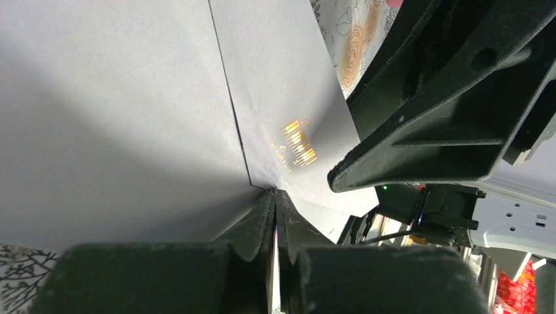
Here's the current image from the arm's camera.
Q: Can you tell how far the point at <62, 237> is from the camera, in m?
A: It's about 0.071 metres away.
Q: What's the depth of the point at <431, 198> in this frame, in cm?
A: About 41.6 centimetres from the camera.
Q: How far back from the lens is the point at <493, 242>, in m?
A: Roughly 0.360 metres from the viewpoint.
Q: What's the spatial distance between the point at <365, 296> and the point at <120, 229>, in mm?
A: About 79 millimetres.
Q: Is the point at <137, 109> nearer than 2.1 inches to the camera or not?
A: nope
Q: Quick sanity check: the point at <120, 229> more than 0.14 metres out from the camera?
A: nope
